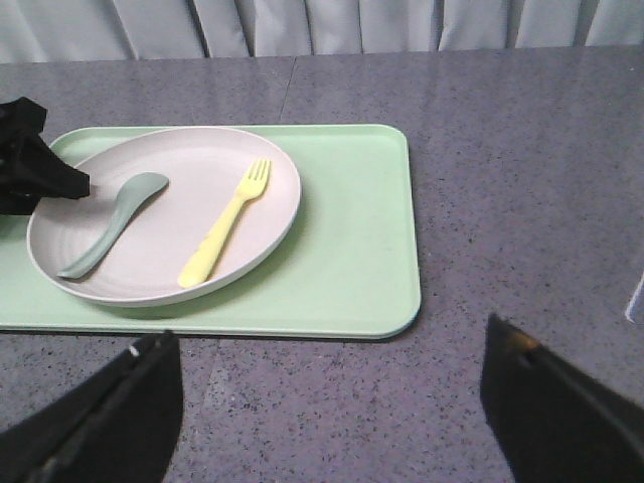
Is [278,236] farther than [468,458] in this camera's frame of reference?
Yes

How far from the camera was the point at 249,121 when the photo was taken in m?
0.574

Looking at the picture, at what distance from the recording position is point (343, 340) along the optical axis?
34.5cm

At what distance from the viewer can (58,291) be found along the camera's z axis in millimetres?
392

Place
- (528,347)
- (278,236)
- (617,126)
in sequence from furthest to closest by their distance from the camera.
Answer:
(617,126) > (278,236) > (528,347)

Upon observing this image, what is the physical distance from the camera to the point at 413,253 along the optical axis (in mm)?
388

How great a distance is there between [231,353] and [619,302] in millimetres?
275

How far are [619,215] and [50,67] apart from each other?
0.739 meters

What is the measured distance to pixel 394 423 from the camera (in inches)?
11.82

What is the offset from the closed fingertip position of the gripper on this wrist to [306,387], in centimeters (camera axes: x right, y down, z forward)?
(-1.1, 7.0, 20.4)

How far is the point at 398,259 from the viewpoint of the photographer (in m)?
0.394

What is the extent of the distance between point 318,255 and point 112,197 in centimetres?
20.9

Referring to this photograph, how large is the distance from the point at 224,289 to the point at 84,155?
0.881 ft

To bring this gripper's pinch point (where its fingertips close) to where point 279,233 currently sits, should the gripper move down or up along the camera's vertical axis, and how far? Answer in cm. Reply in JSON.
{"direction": "up", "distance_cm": 2.9}

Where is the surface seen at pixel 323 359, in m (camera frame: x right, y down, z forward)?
(0.003, 0.088, 0.336)

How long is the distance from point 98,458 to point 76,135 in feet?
1.791

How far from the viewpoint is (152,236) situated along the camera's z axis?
42.7 centimetres

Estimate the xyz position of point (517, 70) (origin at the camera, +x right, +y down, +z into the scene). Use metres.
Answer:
(0.246, -0.197, 0.619)

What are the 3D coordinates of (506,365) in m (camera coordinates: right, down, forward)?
(0.038, 0.028, 0.101)

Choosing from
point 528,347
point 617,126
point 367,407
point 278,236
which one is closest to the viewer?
point 528,347

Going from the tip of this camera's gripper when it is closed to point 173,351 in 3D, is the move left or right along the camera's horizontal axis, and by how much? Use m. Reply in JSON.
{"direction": "left", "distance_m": 0.035}

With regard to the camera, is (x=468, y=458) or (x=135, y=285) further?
(x=135, y=285)

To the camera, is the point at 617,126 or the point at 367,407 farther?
the point at 617,126

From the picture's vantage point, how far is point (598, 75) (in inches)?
23.37

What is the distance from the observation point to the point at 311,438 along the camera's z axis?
0.297 m

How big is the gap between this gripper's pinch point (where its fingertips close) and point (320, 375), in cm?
22.0
